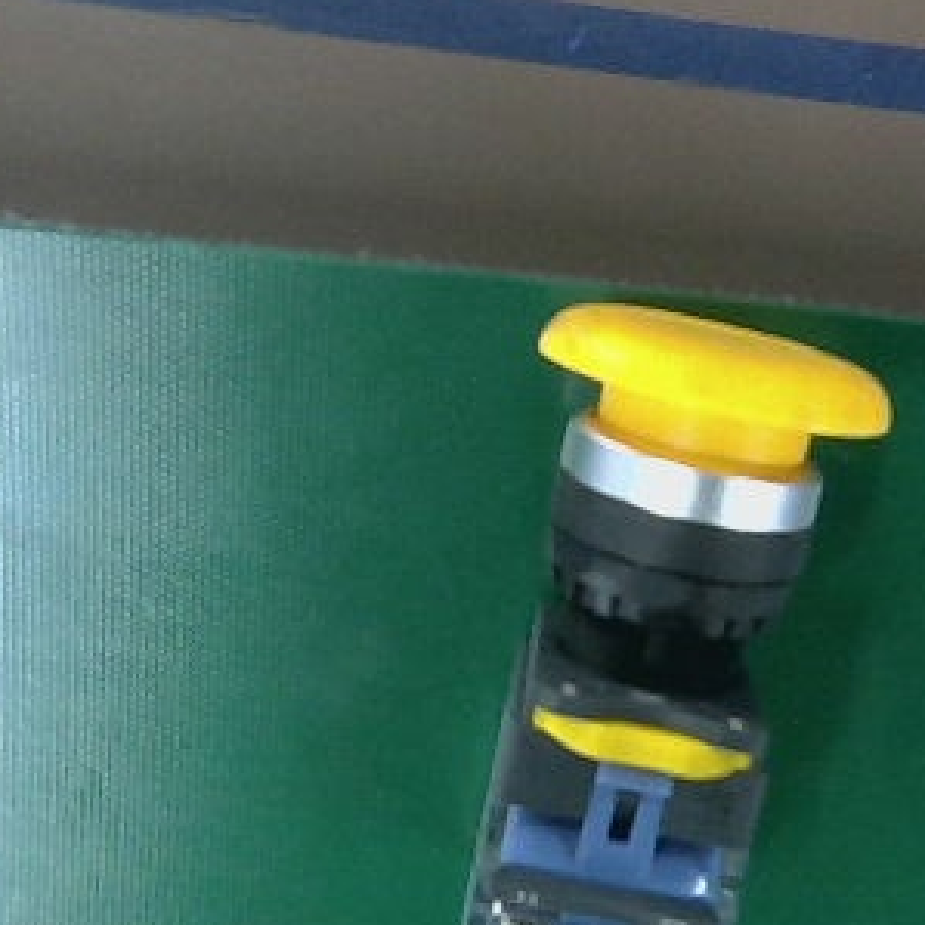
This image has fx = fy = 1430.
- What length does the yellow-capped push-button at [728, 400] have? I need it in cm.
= 3.8
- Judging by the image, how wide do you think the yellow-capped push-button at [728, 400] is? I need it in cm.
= 1.6
